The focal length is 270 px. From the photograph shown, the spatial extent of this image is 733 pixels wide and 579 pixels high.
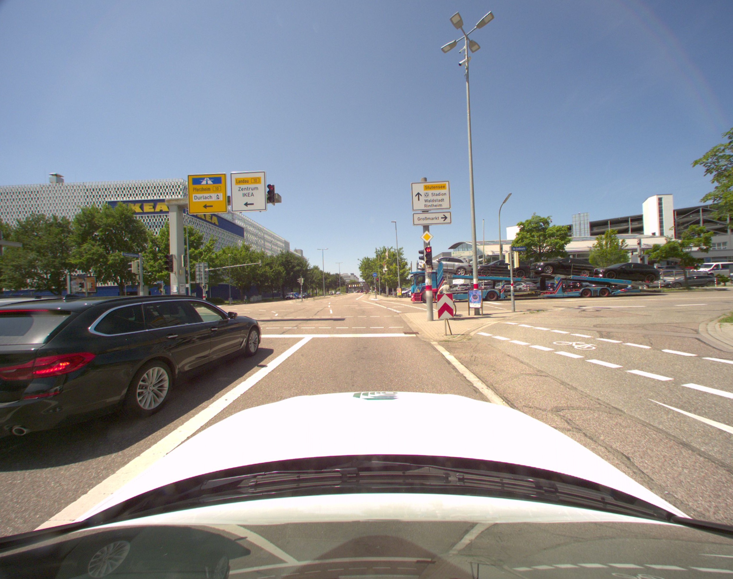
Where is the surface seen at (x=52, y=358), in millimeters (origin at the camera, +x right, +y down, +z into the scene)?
(-2956, 647, 2542)

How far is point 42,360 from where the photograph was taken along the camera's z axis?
2416 mm

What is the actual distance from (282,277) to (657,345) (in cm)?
7545

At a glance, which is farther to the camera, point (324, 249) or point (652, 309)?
point (324, 249)

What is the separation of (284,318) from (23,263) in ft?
205

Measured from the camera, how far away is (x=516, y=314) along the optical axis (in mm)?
13286

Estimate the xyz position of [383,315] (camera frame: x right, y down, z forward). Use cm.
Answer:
(63, 149, 1522)

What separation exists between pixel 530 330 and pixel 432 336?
131 inches

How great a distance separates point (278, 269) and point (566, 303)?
218ft

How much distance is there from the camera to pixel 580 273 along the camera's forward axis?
22.8 meters

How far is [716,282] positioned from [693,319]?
31.4m

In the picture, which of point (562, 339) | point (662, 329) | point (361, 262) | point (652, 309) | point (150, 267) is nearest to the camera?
point (562, 339)

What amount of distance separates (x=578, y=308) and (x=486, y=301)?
881cm

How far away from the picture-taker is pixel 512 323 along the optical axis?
10571mm

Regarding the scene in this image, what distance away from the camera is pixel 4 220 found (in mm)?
64313

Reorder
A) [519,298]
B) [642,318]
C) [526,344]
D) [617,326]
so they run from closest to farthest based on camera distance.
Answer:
[526,344], [617,326], [642,318], [519,298]

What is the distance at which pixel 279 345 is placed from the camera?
7.60 metres

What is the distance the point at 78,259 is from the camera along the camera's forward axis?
161 ft

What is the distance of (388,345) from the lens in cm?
727

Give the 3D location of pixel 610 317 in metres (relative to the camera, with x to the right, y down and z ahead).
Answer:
(9.91, 1.21, 11.39)

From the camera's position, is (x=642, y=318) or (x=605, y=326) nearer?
(x=605, y=326)

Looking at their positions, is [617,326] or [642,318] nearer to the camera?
[617,326]

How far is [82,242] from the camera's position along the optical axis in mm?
49002
